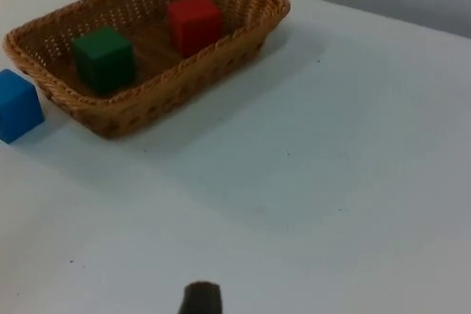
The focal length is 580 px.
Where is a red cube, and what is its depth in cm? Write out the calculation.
Position in the image: (195, 19)
Endpoints: (170, 31), (221, 18)
Apparent size = √((221 - 170)² + (31 - 18)²) = 53 px
Actual size ≈ 6.1 cm
Depth = focal length × actual size / apparent size = 580 × 6.1 / 53 = 66.8 cm
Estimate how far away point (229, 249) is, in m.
0.502
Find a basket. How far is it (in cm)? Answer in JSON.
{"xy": [131, 7], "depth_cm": 72.6}
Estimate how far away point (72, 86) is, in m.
0.660
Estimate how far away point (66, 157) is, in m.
0.594
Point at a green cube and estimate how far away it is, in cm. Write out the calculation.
Position in the image: (102, 52)
Endpoints: (93, 31), (117, 88)
Apparent size = √((117 - 93)² + (88 - 31)²) = 62 px
Actual size ≈ 6.7 cm
Depth = focal length × actual size / apparent size = 580 × 6.7 / 62 = 62.7 cm
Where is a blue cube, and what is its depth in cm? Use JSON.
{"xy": [5, 100], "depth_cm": 58.6}
